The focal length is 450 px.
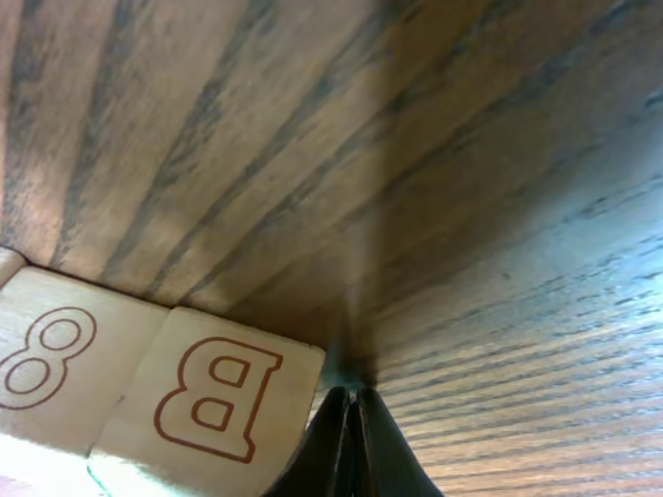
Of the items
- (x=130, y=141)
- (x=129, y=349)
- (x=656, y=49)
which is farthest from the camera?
(x=129, y=349)

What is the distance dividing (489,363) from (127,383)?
0.06m

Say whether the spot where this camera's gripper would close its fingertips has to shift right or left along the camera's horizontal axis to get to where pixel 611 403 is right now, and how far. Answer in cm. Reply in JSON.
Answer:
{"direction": "right", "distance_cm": 4.5}

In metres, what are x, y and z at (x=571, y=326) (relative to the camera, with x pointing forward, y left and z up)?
(0.064, -0.035, -0.011)

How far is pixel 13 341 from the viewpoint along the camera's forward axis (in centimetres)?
7.9

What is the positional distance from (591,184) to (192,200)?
0.05m

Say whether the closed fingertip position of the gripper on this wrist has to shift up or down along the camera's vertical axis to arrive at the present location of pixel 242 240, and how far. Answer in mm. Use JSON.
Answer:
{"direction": "up", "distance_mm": 36}

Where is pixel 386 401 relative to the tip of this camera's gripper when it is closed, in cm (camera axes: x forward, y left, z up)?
(0.1, -0.8, 0.2)

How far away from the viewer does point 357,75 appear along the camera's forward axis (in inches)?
1.75

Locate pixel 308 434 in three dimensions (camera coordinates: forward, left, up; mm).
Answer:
(71, 4, -29)

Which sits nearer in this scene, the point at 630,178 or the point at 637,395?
the point at 630,178

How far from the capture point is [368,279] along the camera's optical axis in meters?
0.07

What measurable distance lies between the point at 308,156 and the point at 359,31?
1.6 centimetres

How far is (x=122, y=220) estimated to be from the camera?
72mm

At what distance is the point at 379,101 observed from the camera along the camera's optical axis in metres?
0.05

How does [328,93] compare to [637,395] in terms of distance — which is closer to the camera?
[328,93]

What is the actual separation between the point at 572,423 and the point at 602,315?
35mm

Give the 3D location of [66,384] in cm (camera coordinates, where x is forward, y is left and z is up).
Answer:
(7.6, 4.4, -2.3)

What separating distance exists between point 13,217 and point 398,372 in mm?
74

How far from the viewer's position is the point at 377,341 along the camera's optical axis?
0.08 m

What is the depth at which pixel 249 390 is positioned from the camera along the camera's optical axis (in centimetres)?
7.9

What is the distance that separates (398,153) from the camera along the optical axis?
5.0 cm

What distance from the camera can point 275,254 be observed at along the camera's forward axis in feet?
0.23

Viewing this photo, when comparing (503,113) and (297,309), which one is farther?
(297,309)

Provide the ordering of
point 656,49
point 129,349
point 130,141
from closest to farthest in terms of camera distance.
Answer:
1. point 656,49
2. point 130,141
3. point 129,349

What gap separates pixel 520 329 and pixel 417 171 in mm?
32

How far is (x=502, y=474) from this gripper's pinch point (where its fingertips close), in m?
0.05
